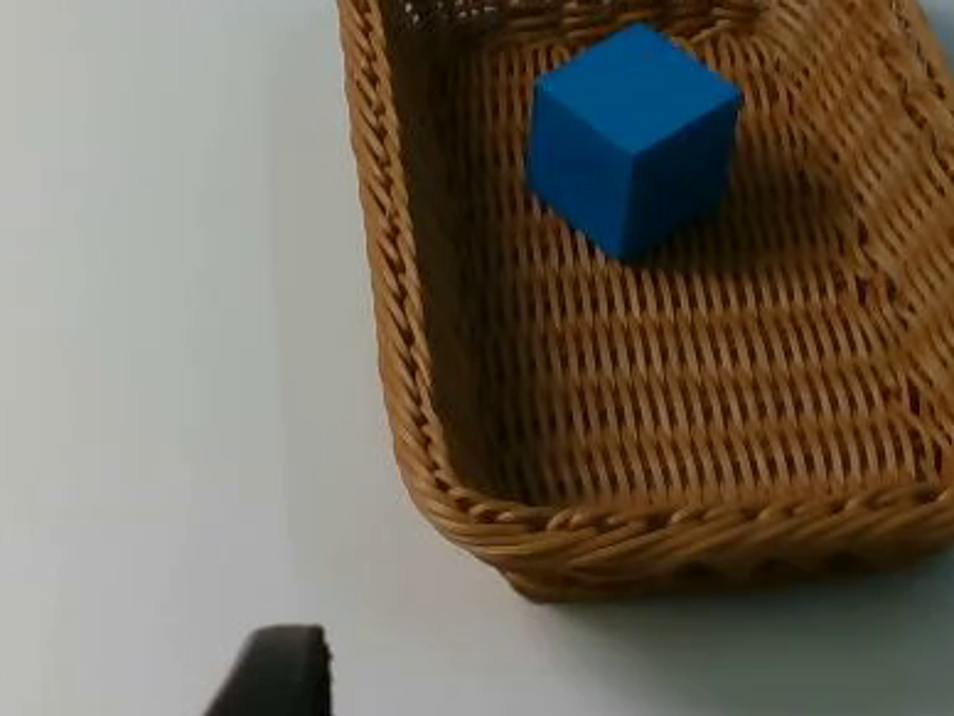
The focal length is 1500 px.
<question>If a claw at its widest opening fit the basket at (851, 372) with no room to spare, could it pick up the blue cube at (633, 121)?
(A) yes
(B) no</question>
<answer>A</answer>
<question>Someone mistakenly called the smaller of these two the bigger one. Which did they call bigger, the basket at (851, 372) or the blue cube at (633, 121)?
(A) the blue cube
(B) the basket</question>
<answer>A</answer>
